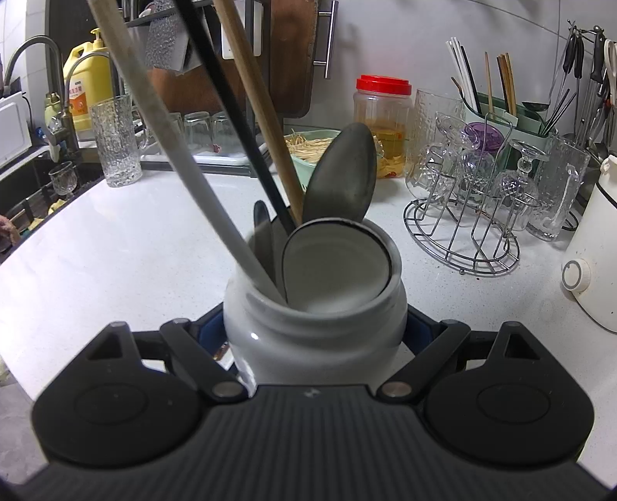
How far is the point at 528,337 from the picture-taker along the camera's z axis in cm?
6.7

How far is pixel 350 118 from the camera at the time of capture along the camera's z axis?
0.513 m

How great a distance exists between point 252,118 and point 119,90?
0.976 ft

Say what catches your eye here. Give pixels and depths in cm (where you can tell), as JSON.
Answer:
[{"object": "big grey spoon", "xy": [342, 177], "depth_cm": 9.6}, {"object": "pale long handle", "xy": [180, 153]}, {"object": "wooden stick", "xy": [262, 111], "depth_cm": 9.9}]

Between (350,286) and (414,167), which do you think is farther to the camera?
(414,167)

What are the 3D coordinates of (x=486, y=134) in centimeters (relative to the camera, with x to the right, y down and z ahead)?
(22.3, -14.2, 28.6)

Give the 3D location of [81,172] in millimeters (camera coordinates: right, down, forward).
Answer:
(-610, -200, 569)

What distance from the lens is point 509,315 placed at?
0.778 ft

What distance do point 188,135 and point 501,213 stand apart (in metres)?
0.547

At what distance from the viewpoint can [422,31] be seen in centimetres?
36.7

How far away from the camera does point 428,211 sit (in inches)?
14.75

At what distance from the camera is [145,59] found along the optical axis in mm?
361

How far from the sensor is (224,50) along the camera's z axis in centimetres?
33.9

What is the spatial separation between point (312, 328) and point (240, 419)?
0.039 meters

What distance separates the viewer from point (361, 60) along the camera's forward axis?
433 mm

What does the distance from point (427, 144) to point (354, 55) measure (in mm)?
217

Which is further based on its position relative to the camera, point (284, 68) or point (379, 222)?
point (284, 68)

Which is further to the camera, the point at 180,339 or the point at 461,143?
the point at 461,143
